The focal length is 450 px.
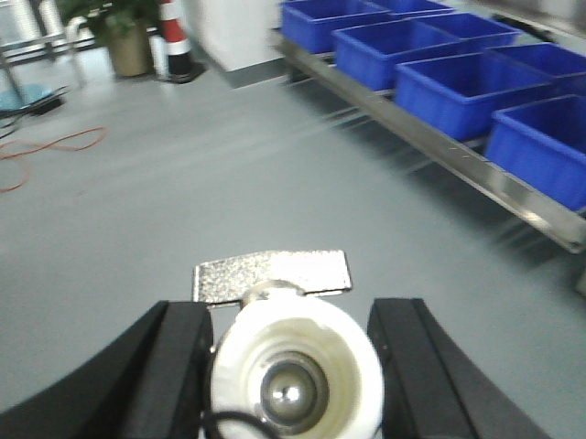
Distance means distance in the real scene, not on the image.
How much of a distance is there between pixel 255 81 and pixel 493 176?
5.554 feet

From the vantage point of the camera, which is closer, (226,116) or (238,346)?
(238,346)

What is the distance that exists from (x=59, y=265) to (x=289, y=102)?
147.7cm

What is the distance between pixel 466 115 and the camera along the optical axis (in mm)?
1570

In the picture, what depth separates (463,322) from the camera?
1.391 metres

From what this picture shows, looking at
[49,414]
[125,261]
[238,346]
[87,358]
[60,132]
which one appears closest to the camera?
[49,414]

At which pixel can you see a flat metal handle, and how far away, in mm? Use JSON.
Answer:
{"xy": [272, 273], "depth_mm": 184}

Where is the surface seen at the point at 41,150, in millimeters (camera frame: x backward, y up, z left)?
(-2288, 242, 1198)

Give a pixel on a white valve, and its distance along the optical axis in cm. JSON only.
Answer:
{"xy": [291, 341], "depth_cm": 11.4}

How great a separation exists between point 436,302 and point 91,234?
1269mm

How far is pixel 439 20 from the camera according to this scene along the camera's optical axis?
7.372ft

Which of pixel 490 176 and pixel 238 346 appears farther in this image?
pixel 490 176

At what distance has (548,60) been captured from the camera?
6.178ft

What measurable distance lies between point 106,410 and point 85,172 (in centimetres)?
220.3

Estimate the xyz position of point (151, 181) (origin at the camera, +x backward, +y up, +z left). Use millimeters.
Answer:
(-2006, 76, 574)

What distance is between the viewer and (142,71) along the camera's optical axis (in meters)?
2.756

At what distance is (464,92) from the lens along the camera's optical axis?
198.0 cm

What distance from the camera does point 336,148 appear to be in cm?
216.5

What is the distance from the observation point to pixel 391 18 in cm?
234.3
